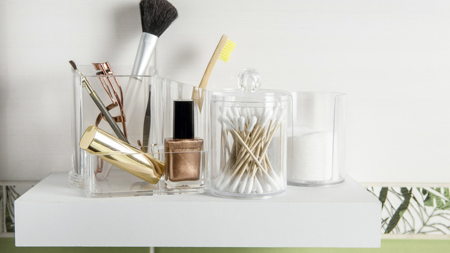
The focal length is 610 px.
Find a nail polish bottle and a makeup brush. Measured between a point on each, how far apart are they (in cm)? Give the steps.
Nail polish bottle: at (183, 149), depth: about 53.4 cm
Makeup brush: at (100, 104), depth: about 54.4 cm
Gap in the image plane: about 8.4 cm
Depth gap = 54.4 - 53.4 = 1.0 cm
Distance = sqrt(gap in the image plane^2 + depth gap^2) = sqrt(8.4^2 + 1.0^2) = 8.5 cm
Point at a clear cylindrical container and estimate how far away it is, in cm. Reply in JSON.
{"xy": [248, 143], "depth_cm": 52.2}
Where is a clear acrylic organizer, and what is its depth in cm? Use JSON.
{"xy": [136, 134], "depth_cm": 55.2}
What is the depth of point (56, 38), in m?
0.619
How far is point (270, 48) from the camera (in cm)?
62.4
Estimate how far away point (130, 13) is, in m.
0.618
